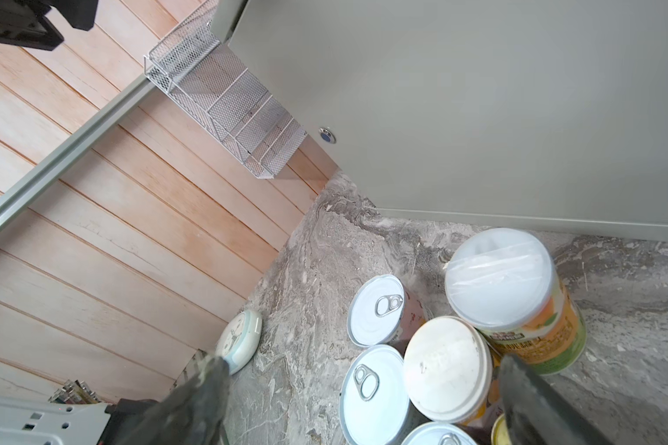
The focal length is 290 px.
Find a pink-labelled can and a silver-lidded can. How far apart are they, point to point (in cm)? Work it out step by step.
Pink-labelled can: pixel (385, 317), depth ~ 28.7 cm
Silver-lidded can: pixel (379, 415), depth ~ 22.9 cm
Gap across the image ~ 5.2 cm
Depth gap = 28.7 - 22.9 = 5.8 cm
Straight-line distance = sqrt(gap across the image**2 + depth gap**2) = sqrt(5.2**2 + 5.8**2) = 7.8 cm
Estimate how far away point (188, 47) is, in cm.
58.5
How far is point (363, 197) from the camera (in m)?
0.608
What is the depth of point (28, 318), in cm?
53.4
